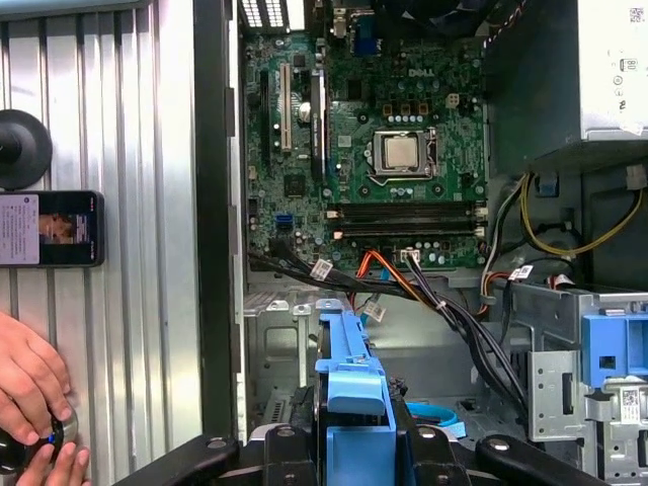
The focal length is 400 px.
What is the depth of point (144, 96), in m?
0.421
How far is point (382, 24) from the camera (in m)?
0.347
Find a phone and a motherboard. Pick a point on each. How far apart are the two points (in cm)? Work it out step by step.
Phone: at (51, 228), depth ≈ 40.8 cm
Motherboard: at (366, 157), depth ≈ 40.5 cm
Offset in the image plane ≈ 33.1 cm
Depth offset = 40.8 - 40.5 = 0.3 cm
Distance = √(offset in the image plane² + depth offset²) = √(33.1² + 0.3²) = 33.1 cm
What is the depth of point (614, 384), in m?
0.263
